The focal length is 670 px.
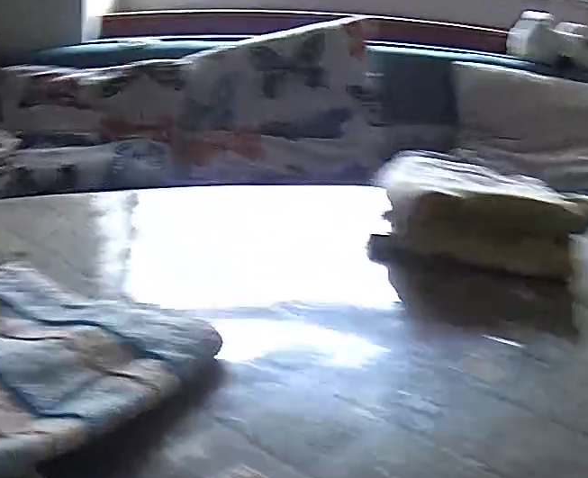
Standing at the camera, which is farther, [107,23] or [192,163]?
[107,23]

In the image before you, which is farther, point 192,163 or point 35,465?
point 192,163

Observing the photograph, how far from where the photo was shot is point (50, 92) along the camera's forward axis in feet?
6.145

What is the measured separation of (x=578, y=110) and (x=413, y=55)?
545mm

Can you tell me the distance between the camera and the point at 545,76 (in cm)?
196.9

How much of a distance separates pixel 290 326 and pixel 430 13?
101.88 inches

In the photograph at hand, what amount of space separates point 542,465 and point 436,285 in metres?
0.183

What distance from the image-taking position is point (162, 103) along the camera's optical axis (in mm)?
1895

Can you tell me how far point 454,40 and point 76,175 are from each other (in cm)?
141.3

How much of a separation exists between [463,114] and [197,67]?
2.682ft

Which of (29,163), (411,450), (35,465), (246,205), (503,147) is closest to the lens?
(35,465)

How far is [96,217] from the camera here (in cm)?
54.8

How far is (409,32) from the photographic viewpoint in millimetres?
2313

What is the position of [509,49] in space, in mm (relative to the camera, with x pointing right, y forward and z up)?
(761, 2289, 725)

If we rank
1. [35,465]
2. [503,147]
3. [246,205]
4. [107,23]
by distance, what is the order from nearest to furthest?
[35,465] < [246,205] < [503,147] < [107,23]

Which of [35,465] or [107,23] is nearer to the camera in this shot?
[35,465]

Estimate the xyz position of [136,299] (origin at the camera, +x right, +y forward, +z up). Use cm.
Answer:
(-9.7, 40.0, -3.5)

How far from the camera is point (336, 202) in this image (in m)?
0.589

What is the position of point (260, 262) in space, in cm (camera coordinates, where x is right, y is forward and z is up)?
(-2.3, 45.7, -1.6)

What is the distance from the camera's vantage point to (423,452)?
266mm

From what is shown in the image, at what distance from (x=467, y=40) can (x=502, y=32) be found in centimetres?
14.4

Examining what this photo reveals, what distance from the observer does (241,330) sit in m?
0.363

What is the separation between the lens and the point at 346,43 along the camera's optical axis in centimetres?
193.9
